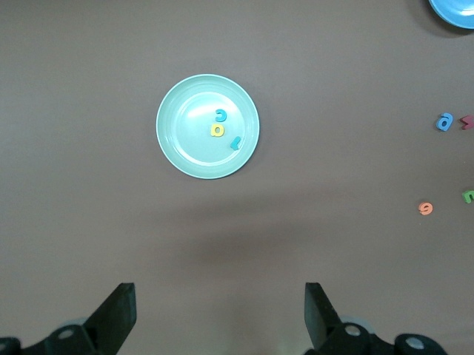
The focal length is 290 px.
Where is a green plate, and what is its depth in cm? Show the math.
Position in the image: (178, 148)
Opposite edges: (207, 74), (207, 179)
Apparent span = 179 − 74 = 105 px
True span ≈ 19.9 cm
Depth = focal length × true span ÷ apparent span = 290 × 19.9 ÷ 105 = 55.0 cm
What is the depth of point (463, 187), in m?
0.59
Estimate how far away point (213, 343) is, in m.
0.65
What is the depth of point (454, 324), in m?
0.64
